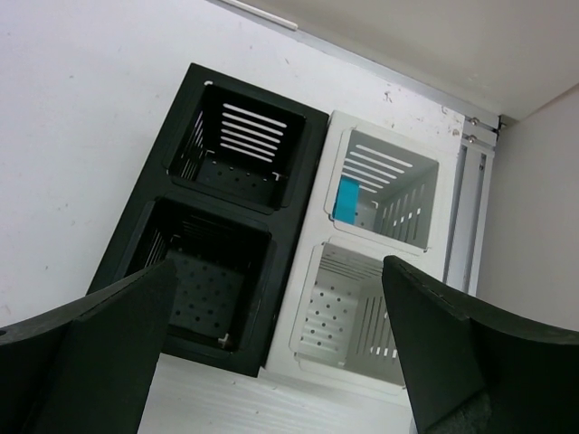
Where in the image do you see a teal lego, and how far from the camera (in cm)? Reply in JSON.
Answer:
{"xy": [346, 200], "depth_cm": 33.3}

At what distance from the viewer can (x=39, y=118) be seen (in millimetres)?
346

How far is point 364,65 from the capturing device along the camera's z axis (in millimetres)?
464

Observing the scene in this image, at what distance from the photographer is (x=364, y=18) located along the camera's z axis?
431mm

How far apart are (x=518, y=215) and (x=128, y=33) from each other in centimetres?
50.4

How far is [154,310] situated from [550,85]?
52.0 centimetres

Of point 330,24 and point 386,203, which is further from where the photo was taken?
point 330,24

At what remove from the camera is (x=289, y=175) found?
249 mm

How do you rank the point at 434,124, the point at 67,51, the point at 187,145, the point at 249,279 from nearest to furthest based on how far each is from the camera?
the point at 187,145 → the point at 249,279 → the point at 67,51 → the point at 434,124

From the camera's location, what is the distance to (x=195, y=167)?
1.061 feet

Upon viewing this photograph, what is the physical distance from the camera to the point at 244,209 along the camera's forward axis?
232mm

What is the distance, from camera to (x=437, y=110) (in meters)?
0.462

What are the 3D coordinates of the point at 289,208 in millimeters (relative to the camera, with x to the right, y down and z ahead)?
(-2, -7, 240)

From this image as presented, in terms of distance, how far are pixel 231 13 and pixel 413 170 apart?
1.002ft

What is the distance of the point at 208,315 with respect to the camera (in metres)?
0.312

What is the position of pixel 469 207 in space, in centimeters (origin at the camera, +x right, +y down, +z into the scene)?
(23.0, -1.5, 45.7)

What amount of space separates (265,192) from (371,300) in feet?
0.469

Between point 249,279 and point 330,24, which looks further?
point 330,24
